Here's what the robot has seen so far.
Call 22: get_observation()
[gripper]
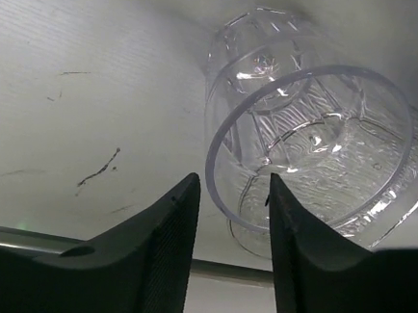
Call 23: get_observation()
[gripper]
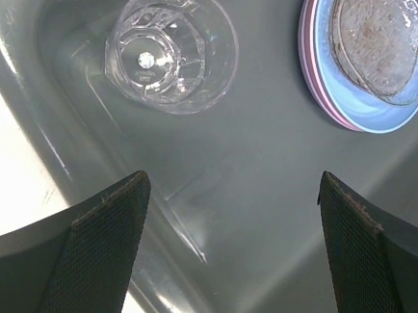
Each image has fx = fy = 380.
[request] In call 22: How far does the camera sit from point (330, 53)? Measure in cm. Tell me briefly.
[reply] Point (330, 53) sits about 21.2 centimetres away.
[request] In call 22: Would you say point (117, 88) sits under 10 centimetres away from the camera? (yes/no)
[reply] no
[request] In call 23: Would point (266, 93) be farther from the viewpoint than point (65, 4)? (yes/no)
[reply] yes
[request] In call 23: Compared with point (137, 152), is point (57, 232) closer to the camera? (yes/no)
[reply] yes
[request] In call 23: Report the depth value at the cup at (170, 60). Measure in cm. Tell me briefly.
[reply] I'd say 32.2 centimetres.
